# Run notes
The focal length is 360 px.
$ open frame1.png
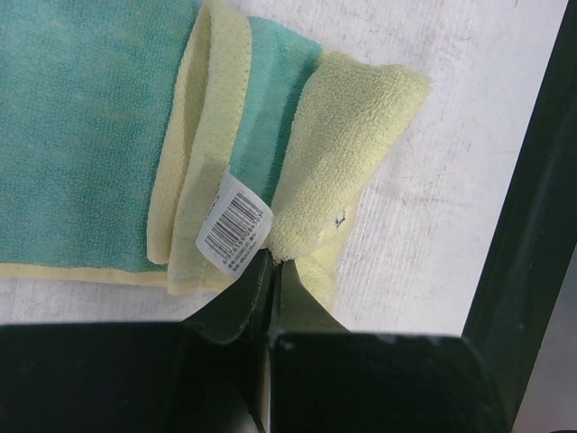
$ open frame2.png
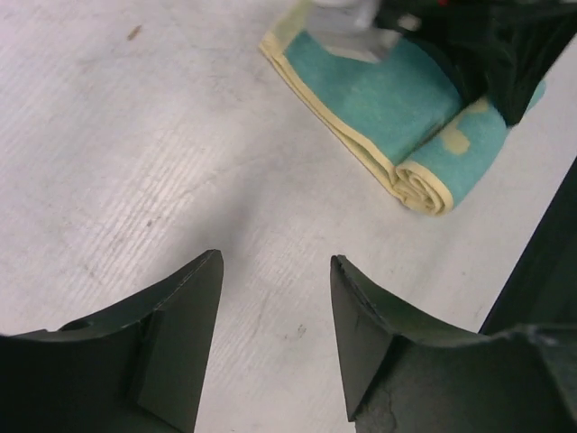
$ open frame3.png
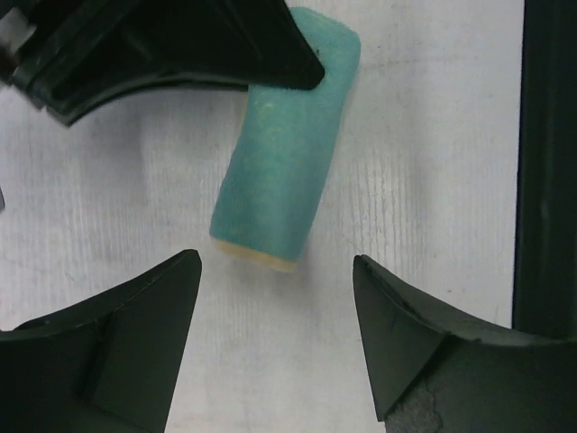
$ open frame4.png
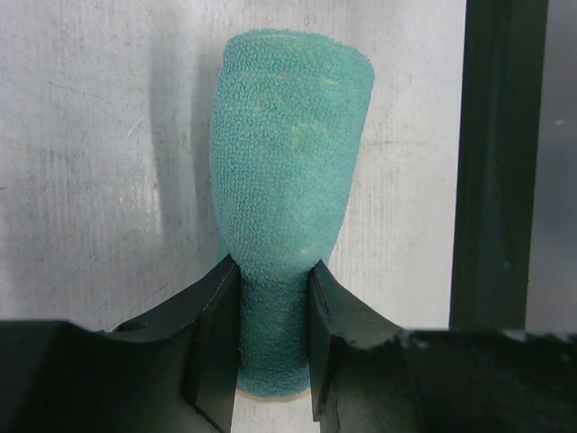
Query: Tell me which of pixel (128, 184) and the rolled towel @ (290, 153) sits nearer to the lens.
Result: the rolled towel @ (290, 153)
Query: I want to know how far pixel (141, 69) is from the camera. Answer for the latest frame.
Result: 5.3 in
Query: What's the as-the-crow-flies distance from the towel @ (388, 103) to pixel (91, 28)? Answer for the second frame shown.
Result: 8.1 in
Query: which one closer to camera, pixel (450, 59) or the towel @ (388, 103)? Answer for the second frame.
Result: pixel (450, 59)
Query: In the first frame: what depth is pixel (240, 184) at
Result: 5.2 in
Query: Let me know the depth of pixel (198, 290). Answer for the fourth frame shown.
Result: 3.9 in
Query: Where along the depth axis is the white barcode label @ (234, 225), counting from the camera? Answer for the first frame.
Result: 5.2 in
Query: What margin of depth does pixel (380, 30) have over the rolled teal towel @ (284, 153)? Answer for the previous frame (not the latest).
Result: 1.7 in
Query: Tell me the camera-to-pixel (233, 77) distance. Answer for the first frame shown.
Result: 5.5 in
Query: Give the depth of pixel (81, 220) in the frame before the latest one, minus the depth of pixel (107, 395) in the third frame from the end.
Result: 6.7 in
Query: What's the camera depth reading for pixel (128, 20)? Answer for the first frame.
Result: 5.3 in
